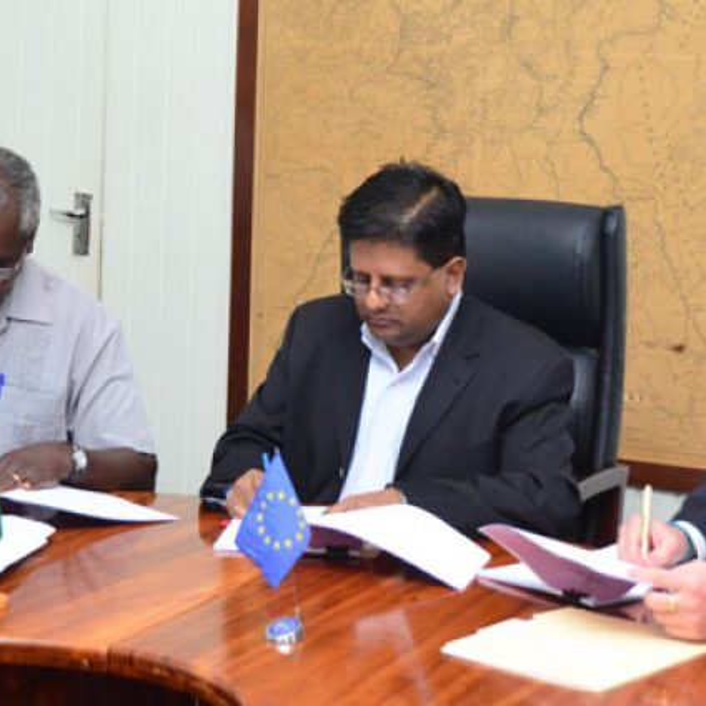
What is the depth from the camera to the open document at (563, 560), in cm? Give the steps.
Opposite edges: (479, 530), (649, 588)
Physical size across the view ≈ 23.9 cm
Apparent size = √((649 - 479)² + (588 - 530)²) = 180 px
Focal length ≈ 1740 px
Depth = focal length × physical size / apparent size = 1740 × 23.9 / 180 = 231.0 cm
